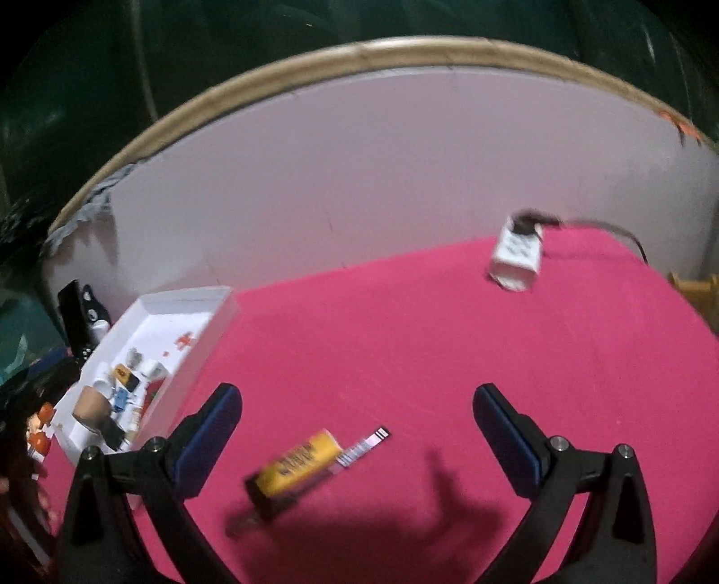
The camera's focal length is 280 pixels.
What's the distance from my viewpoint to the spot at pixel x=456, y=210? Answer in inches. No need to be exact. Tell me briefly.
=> It's 13 inches away.
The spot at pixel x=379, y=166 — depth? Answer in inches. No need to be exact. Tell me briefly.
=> I'd estimate 12 inches.
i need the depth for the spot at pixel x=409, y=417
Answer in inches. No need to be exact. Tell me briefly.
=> I'd say 8 inches.
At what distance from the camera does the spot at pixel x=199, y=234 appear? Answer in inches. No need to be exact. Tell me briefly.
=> Somewhere near 13 inches.
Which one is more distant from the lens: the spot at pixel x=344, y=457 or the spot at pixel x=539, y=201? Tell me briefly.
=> The spot at pixel x=539, y=201 is the farther one.
